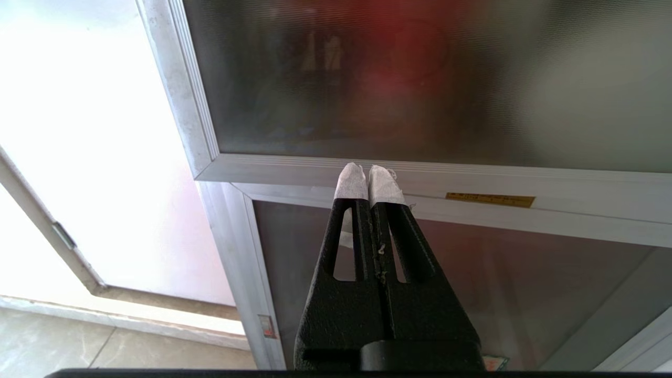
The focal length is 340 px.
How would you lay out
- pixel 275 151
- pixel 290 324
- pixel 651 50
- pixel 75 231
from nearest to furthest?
1. pixel 651 50
2. pixel 275 151
3. pixel 290 324
4. pixel 75 231

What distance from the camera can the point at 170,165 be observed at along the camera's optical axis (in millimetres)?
707

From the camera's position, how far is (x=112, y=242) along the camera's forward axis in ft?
3.063

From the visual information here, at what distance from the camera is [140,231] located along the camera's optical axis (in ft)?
2.876

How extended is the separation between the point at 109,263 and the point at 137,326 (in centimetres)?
28.0

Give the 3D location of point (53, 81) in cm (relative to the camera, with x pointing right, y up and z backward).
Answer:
(-53.0, 20.2, -62.4)

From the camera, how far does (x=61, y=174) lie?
2.596 feet

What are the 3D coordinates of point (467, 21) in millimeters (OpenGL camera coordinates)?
(99, 130, -261)

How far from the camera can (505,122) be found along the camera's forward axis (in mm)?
304

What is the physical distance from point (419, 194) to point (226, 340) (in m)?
1.003

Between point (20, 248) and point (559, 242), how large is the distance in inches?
52.09

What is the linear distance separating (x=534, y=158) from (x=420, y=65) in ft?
0.461

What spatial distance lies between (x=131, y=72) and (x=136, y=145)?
16.1 cm

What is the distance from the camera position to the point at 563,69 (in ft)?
0.890

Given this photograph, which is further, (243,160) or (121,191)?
(121,191)

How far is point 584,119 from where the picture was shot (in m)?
0.292

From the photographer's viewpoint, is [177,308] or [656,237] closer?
[656,237]

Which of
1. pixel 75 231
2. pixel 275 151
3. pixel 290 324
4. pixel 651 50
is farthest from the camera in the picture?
pixel 75 231

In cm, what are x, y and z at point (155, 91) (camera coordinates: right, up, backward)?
(-32.7, 17.7, -60.1)

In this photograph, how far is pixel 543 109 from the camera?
29.3 cm

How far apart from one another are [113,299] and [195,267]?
393mm

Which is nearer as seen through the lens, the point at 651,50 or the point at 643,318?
the point at 651,50

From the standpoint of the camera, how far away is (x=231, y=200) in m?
0.422
